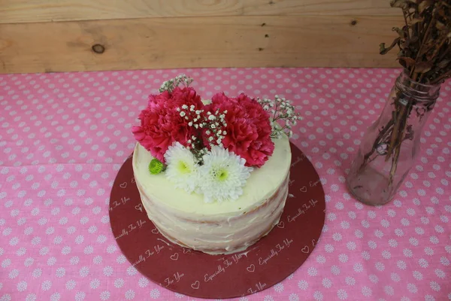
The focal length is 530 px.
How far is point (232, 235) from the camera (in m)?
0.551
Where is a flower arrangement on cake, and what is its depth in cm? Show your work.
Position in the image: (210, 138)
Endpoints: (135, 138), (292, 135)
Size in pixels = √((292 - 135)² + (138 - 135)²) = 157 px
Physical size ≈ 15.5 cm
Depth = focal length × physical size / size in pixels = 530 × 15.5 / 157 = 52.3 cm
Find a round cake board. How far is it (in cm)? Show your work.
Position in the image: (220, 267)
Endpoints: (119, 247), (319, 232)
Size in pixels = √((319 - 119)² + (247 - 232)²) = 201 px
Physical size ≈ 22.4 cm
Depth = focal length × physical size / size in pixels = 530 × 22.4 / 201 = 59.1 cm
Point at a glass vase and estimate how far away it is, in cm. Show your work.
Position in the image: (391, 142)
Endpoints: (363, 202), (420, 83)
Size in pixels = √((420 - 363)² + (202 - 83)²) = 132 px
Physical size ≈ 14.7 cm
Depth = focal length × physical size / size in pixels = 530 × 14.7 / 132 = 59.0 cm
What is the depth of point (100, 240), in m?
0.614
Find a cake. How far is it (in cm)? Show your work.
Position in the image: (212, 168)
Endpoints: (177, 77), (246, 248)
Size in pixels = √((246 - 177)² + (248 - 77)²) = 184 px
Physical size ≈ 18.5 cm
Depth = focal length × physical size / size in pixels = 530 × 18.5 / 184 = 53.3 cm
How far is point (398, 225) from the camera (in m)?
0.623
